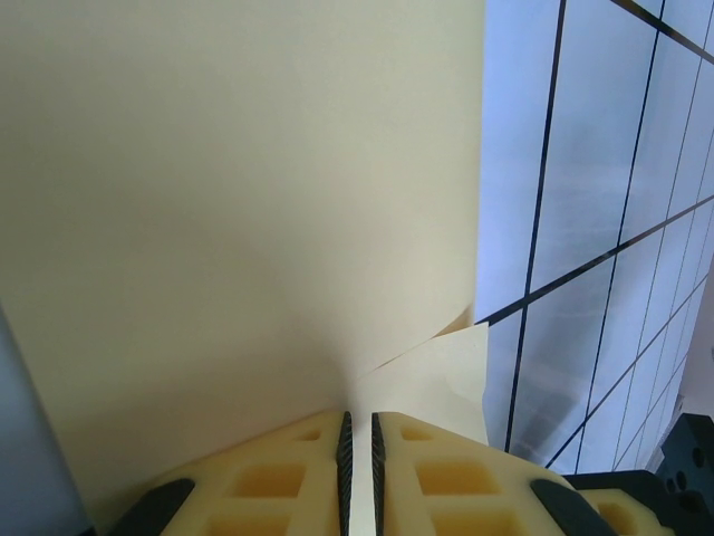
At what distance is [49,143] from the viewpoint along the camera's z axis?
49mm

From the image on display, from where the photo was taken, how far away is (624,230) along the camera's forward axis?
0.22 metres

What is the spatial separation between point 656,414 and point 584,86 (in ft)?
1.47

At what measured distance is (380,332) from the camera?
0.325ft

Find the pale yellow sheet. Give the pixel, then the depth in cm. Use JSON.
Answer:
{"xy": [223, 201], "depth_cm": 6.5}

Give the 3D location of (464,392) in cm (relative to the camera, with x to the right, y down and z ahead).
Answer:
(3.3, 3.7, 13.2)

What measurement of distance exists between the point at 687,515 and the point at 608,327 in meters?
0.12

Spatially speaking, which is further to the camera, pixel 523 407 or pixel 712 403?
pixel 712 403

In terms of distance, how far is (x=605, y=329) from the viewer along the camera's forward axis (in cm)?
23.6

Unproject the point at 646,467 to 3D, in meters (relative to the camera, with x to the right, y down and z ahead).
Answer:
(0.327, 0.221, 0.490)

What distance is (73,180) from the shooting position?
0.169 feet

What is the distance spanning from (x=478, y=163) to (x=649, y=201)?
0.19 m

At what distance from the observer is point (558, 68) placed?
131 mm

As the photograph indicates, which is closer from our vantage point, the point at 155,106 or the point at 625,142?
the point at 155,106

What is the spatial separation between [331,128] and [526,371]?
0.13 m

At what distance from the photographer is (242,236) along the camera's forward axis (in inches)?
2.72

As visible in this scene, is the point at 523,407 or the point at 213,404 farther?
the point at 523,407

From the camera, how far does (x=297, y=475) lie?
0.07 metres
